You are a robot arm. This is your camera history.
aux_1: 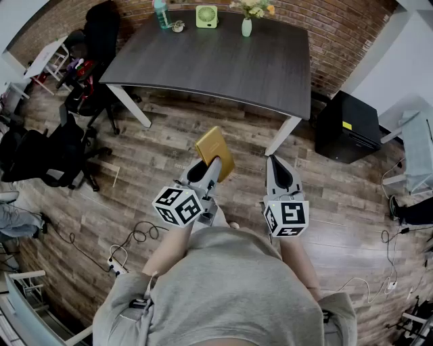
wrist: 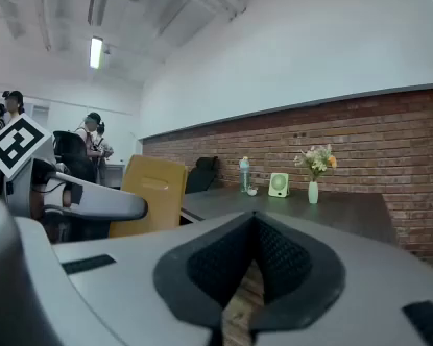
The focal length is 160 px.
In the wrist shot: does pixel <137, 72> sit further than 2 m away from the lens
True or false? True
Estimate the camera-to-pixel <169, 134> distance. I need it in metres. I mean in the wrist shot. Roughly 2.99 m from the viewpoint.
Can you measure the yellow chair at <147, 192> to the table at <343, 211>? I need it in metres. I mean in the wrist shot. Roughly 0.81 m.
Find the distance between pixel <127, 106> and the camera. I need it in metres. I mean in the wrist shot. Roughly 4.23 m.
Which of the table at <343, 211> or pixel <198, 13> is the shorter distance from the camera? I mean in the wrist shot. I'd say the table at <343, 211>.
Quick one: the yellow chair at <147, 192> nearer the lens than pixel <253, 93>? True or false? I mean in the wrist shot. True
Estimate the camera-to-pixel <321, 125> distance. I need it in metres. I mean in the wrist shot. That's 0.95 m.
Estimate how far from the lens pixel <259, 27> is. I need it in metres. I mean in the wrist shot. About 1.12 m from the camera.
